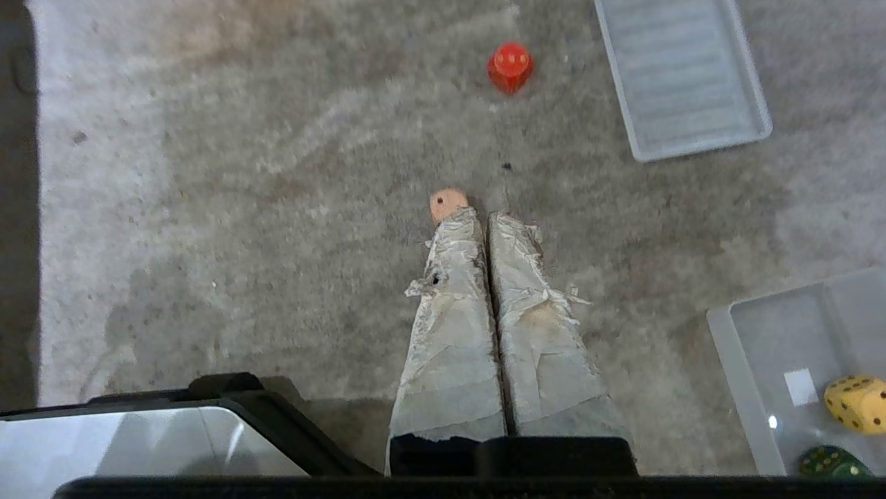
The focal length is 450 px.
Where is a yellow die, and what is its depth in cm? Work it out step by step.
Location: (856, 392)
Endpoints: (855, 375), (855, 430)
Size in pixels = 430 − 375 = 55 px
Actual size ≈ 6.3 cm
Distance from the camera = focal length × actual size ÷ size in pixels = 450 × 6.3 ÷ 55 = 51.5 cm
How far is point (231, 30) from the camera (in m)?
0.712
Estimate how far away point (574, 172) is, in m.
0.625
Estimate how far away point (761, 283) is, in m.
0.585
